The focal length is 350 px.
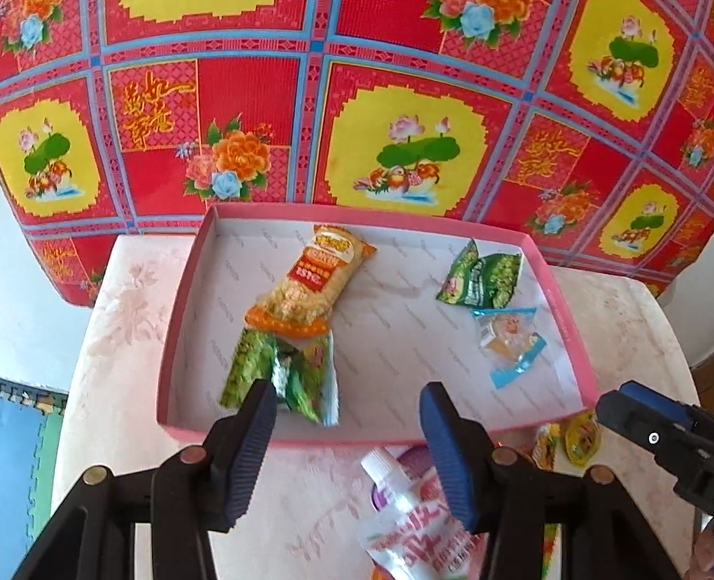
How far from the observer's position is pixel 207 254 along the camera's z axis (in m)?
0.238

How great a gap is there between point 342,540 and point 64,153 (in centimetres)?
32.8

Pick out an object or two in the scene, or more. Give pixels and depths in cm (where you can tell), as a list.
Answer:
- clear blue-edged candy bag (510, 343)
- white spouted pouch (411, 530): 12.5 cm
- shallow pink box (179, 360): 18.2 cm
- green pea packet (281, 377)
- orange-yellow packet (312, 281): 22.4 cm

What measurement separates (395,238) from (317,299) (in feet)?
0.339

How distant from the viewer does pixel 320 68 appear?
0.180 metres

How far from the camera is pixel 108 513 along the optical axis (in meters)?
0.048

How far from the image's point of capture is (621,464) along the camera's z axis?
19.7 centimetres

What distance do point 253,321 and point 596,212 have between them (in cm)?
33.2

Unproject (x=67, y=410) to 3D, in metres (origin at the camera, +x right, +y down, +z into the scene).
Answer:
(-0.183, 0.075, 0.152)

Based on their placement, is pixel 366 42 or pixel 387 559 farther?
pixel 366 42

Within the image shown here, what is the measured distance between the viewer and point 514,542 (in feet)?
0.157

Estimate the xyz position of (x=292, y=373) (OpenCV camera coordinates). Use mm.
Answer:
(-33, 42, 169)

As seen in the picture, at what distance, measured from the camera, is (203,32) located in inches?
5.82

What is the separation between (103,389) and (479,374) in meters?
0.254

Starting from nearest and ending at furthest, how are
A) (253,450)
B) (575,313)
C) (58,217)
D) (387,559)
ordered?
(253,450) → (387,559) → (58,217) → (575,313)

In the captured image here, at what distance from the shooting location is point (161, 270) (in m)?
0.234

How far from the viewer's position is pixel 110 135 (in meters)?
0.184

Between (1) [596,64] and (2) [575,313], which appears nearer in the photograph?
(1) [596,64]
